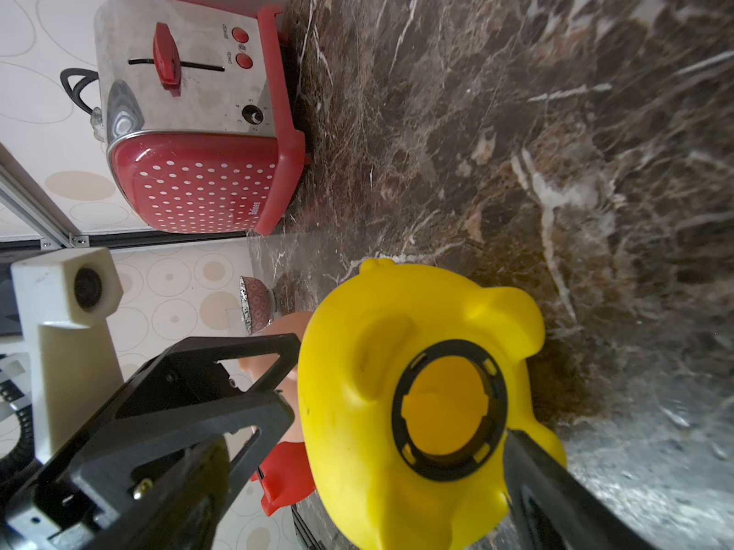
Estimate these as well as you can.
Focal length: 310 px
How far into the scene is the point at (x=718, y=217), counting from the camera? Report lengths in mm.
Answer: 86mm from the camera.
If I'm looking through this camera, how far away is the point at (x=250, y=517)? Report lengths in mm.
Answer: About 776mm from the camera.
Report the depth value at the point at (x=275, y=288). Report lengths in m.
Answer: 0.632m.
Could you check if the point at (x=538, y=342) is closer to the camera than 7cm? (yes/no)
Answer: No
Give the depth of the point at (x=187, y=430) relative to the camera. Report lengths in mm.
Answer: Close to 131mm.
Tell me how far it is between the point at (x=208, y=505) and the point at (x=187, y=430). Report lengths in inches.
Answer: Approximately 2.2in.
